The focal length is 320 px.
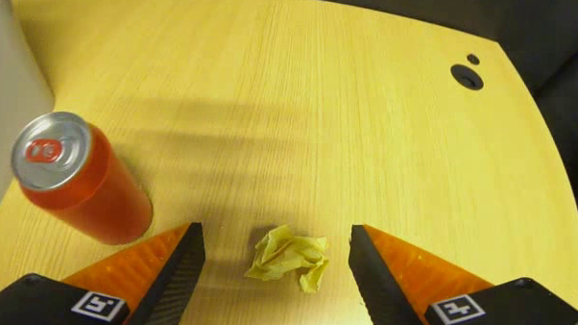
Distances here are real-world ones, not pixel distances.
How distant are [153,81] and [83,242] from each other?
18.9cm

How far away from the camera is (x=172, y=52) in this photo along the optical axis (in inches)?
11.86

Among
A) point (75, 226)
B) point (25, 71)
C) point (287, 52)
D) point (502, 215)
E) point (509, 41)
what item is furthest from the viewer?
point (509, 41)

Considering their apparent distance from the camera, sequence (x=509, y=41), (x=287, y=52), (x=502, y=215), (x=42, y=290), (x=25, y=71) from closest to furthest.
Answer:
1. (x=42, y=290)
2. (x=25, y=71)
3. (x=502, y=215)
4. (x=287, y=52)
5. (x=509, y=41)

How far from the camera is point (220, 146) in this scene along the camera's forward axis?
25.6 centimetres

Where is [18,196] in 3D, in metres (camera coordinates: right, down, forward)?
(-0.233, 0.049, 0.189)

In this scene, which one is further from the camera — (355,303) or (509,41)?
(509,41)

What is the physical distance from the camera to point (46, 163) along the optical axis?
112 millimetres

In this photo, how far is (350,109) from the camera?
0.993 feet

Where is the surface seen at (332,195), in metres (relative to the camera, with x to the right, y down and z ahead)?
(0.036, 0.032, 0.250)

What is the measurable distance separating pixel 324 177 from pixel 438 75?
0.244 meters

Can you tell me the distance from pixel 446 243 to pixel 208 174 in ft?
0.717

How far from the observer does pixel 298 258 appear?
0.204 metres

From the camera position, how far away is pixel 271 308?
0.193 m

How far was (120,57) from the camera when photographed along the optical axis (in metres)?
0.286

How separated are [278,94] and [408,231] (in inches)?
7.48

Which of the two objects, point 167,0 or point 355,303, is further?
point 167,0

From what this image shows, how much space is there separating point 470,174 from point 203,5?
414mm

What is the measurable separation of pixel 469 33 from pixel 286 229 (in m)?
0.499

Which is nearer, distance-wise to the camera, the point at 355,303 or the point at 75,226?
the point at 75,226

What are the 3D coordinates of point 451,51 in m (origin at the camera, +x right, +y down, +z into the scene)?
(0.258, -0.182, 0.397)

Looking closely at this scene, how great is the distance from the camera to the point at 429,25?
427 millimetres

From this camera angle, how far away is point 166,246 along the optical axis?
13.1 cm
